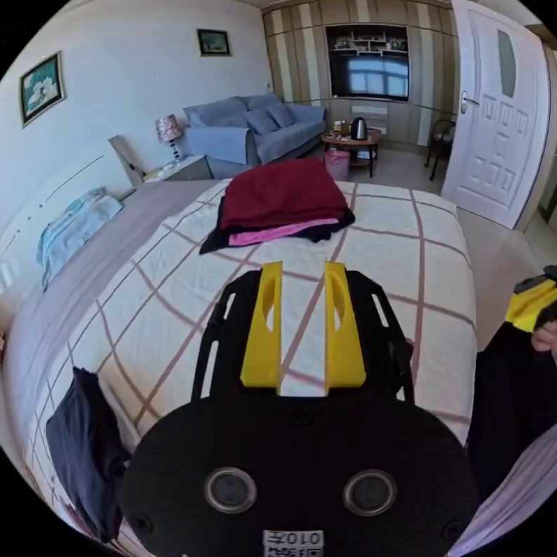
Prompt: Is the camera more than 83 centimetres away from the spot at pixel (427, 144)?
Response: Yes.

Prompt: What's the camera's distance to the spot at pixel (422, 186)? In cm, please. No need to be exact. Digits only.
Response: 154

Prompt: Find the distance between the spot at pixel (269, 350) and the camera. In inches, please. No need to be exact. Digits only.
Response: 3

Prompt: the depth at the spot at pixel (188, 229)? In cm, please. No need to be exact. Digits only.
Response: 58

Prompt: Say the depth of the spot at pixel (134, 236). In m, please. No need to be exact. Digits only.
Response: 0.65

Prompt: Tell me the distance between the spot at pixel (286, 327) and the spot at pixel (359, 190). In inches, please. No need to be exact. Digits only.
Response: 19

